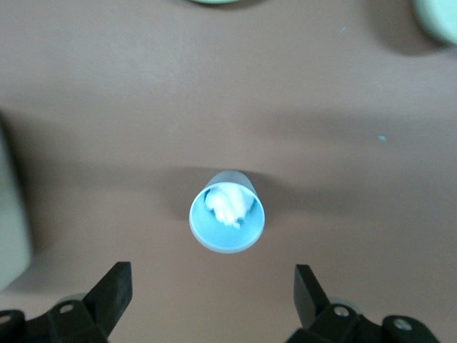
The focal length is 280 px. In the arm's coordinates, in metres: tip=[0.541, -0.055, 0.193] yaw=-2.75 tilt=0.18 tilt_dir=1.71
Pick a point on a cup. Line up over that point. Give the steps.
Cup: at (219, 237)
Where the gripper would land: (227, 191)
Error right in the image ≈ -0.009 m
Error up in the image ≈ -0.045 m
Image right, in the arm's axes = (cos(yaw), sin(yaw)) = (cos(-2.75), sin(-2.75)) = (-0.924, -0.382)
Image up, in the arm's axes = (-sin(yaw), cos(yaw)) = (0.382, -0.924)
Move = error right × image right + error up × image up = -0.009 × (-0.924, -0.382) + (-0.045) × (0.382, -0.924) = (-0.009, 0.045) m
New position = tip + move = (0.541, -0.055) + (-0.009, 0.045) = (0.532, -0.010) m
Distance to move = √((-0.009)² + 0.045²) = 0.046 m
Lined up before the move (within 0.02 m)? 0.046 ≥ 0.02, so no
